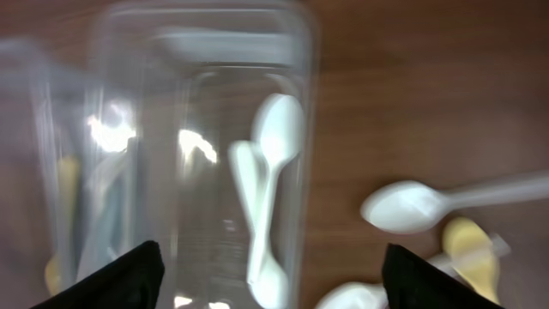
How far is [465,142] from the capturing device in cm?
23.1

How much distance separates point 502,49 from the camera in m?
0.225

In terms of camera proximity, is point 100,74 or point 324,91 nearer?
point 324,91

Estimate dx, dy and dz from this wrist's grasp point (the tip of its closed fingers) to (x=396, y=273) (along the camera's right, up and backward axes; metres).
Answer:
(0.038, -0.001, 0.011)

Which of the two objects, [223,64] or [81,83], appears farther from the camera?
[81,83]

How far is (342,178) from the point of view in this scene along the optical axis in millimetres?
246

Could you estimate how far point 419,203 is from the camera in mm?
228

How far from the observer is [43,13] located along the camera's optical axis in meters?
0.285

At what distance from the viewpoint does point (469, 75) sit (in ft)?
0.751

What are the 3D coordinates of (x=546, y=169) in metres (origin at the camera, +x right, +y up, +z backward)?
(0.221, -0.013, -0.222)

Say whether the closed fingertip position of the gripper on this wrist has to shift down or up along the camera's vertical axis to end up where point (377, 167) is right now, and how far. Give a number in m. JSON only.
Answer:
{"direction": "up", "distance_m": 0.022}

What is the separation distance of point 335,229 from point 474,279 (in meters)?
0.116

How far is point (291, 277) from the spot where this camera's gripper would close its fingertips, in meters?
0.180

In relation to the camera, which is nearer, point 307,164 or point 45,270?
point 307,164

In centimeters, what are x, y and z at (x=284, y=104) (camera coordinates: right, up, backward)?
(1.1, 4.4, -24.7)

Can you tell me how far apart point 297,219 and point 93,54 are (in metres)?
0.260

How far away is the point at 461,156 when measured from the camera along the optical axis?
0.231 meters

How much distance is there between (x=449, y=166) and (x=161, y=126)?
261 millimetres

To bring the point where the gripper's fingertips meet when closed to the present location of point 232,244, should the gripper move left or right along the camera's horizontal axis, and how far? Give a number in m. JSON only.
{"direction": "left", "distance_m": 0.038}

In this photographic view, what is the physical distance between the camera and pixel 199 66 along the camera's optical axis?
0.261m

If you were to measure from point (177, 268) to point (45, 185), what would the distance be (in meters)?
0.167

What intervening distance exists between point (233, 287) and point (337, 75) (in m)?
0.219

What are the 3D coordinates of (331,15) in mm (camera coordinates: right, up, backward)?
(52, 122, -244)

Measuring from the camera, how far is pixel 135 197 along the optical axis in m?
0.275

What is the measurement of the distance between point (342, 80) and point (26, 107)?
1.069 feet
